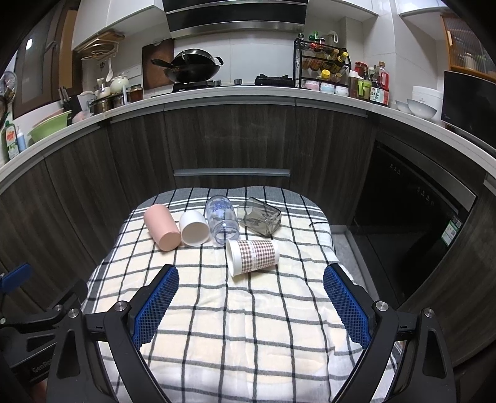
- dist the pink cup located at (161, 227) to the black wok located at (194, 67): 33.8 inches
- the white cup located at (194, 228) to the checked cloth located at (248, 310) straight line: 8.2 inches
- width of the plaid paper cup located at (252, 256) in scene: 2.3 inches
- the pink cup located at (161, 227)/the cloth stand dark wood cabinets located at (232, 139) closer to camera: the pink cup
